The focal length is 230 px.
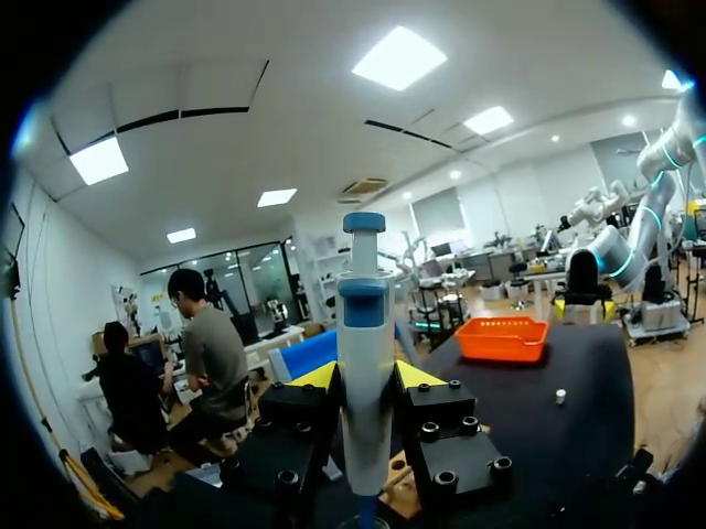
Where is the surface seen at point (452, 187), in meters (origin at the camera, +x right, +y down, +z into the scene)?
(2.262, -2.248, 5.389)

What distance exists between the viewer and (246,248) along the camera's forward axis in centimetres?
546.1

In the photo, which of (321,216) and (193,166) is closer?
(193,166)

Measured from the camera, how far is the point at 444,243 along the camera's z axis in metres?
5.97

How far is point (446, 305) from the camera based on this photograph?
2827mm

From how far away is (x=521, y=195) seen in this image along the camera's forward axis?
4.06 m

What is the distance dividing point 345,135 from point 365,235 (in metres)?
2.78

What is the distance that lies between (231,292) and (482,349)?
19.028 feet

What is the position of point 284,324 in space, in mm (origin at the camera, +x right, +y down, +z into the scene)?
(-744, 454, 2058)

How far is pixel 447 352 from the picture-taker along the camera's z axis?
0.77 meters

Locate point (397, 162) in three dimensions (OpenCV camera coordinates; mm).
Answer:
(551, -1869, 3519)

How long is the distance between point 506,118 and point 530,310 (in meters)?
2.62

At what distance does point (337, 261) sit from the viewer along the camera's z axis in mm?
5341

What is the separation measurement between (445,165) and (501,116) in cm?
166.1

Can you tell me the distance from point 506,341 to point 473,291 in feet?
14.15

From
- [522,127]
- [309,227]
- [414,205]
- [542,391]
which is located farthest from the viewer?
[414,205]

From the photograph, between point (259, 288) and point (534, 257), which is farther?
point (259, 288)

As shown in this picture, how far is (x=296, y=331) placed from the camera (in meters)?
1.86

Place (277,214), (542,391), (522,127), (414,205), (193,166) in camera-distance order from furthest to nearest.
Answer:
(414,205), (277,214), (522,127), (193,166), (542,391)

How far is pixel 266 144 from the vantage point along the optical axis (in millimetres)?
2064

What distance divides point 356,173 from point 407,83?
87.31 inches

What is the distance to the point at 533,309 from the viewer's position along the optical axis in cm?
255.3
